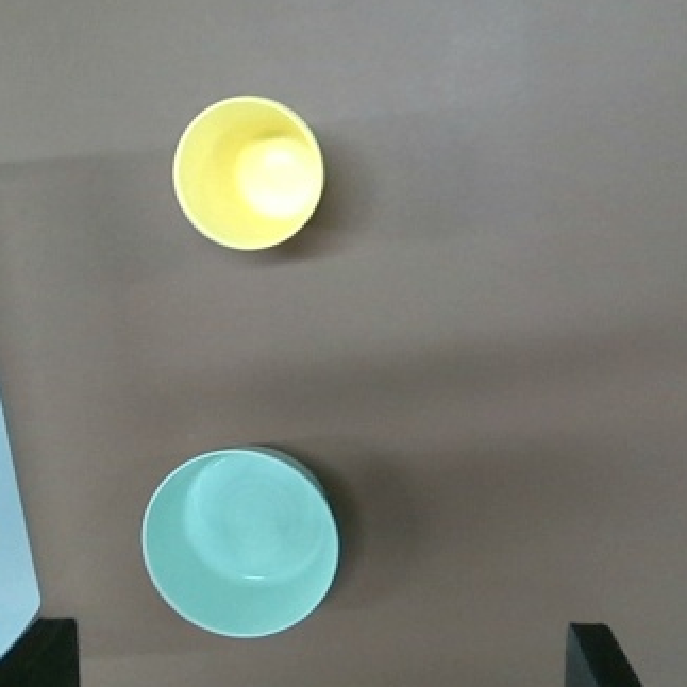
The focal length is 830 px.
Query: is the gripper right of the bowl near (237, 528)
(yes/no)
Result: Yes.
Query: what depth is the bowl near (237, 528) at
Measure in cm. Tell me briefly.
Result: The range from the camera to the bowl near (237, 528) is 53.6cm.
